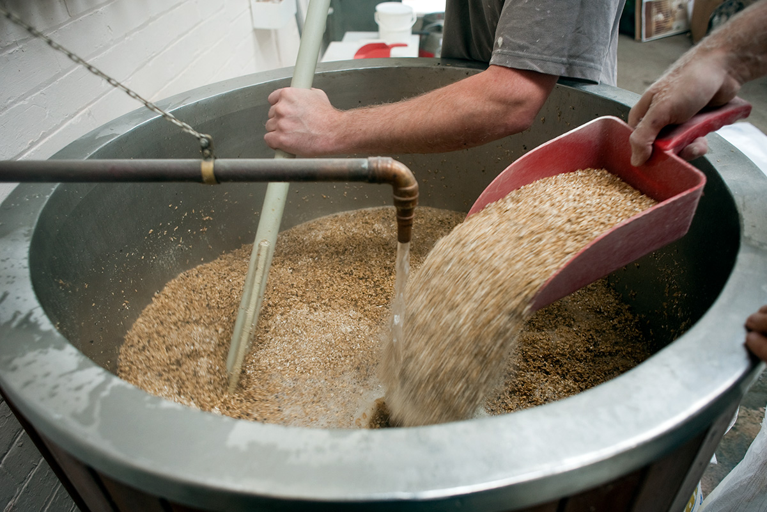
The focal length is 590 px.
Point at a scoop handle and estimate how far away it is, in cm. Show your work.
Position in the image: (702, 125)
Endpoints: (655, 146), (749, 103)
Span in pixels = √((749 - 655)² + (146 - 103)²) = 103 px
Actual span ≈ 11.9 cm
Depth = focal length × actual span / span in pixels = 590 × 11.9 / 103 = 68.2 cm
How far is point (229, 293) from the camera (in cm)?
92.8
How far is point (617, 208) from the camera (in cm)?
70.4
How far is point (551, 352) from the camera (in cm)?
84.1
